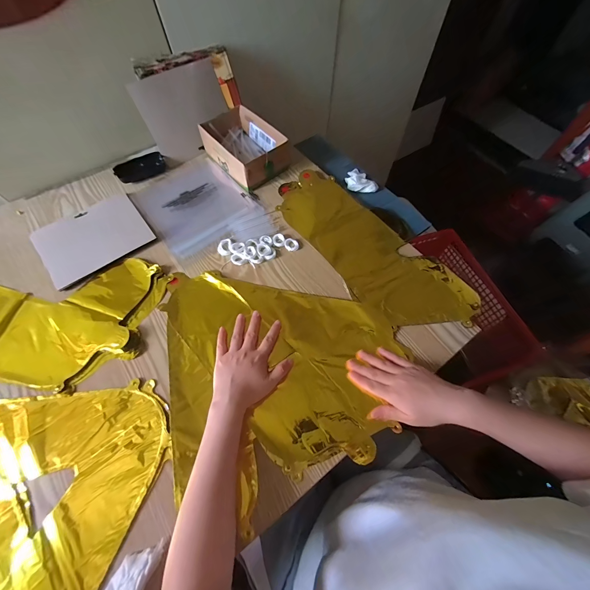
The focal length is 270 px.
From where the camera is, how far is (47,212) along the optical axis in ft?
1.94

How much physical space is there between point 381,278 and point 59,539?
0.60 meters

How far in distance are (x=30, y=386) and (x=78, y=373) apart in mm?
72

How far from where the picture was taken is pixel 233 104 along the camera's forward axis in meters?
0.67

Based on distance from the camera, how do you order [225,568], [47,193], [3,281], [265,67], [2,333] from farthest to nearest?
[265,67], [47,193], [3,281], [2,333], [225,568]

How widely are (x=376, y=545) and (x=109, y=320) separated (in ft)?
1.62

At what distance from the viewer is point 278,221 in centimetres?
57.0

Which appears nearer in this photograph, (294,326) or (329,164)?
(294,326)

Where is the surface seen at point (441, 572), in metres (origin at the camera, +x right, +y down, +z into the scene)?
(0.110, 0.209, 0.201)

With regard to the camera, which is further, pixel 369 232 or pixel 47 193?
pixel 47 193

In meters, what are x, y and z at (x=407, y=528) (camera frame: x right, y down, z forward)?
(0.105, 0.219, 0.252)

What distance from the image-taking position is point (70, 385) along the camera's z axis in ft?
1.39

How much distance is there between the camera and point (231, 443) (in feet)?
1.12

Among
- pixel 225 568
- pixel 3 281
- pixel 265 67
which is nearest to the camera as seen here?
pixel 225 568

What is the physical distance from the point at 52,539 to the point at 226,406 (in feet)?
0.88

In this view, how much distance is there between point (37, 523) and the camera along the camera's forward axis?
34.7 cm

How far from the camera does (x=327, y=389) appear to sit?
41.8 centimetres

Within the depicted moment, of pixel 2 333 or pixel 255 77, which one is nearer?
pixel 2 333

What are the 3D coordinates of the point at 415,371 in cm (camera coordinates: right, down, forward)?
(17.8, 11.4, 39.7)

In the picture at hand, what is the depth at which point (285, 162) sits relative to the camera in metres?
0.64

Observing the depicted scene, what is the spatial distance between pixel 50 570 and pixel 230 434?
263 mm

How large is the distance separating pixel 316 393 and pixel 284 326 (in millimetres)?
119

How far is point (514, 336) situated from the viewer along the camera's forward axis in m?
0.78
